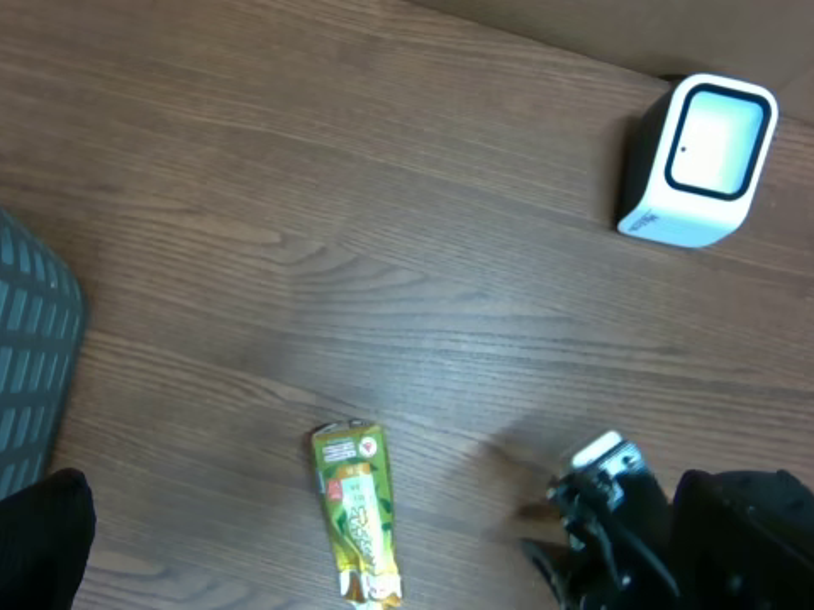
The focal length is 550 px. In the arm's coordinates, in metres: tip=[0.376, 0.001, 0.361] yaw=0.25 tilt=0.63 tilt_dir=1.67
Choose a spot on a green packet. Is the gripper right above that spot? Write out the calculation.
Green packet: at (348, 441)
Going straight down, the gripper lands at: (322, 422)
Offset right in the picture ~ 0.020 m
Offset up in the picture ~ -0.012 m
Picture right, in the arm's axes = (cos(yaw), sin(yaw)) = (cos(0.25), sin(0.25)) = (0.969, 0.247)
Picture up, in the arm's axes = (-sin(yaw), cos(yaw)) = (-0.247, 0.969)
Move = offset right * picture right + offset up * picture up = 0.020 * (0.969, 0.247) + (-0.012) * (-0.247, 0.969) = (0.022, -0.007) m
Target = tip + move = (0.376, 0.001) + (0.022, -0.007) = (0.398, -0.006) m
Distance to move = sqrt(0.022**2 + (-0.007)**2) = 0.023 m
Lined up (within 0.02 m)? 0.023 >= 0.02, so no
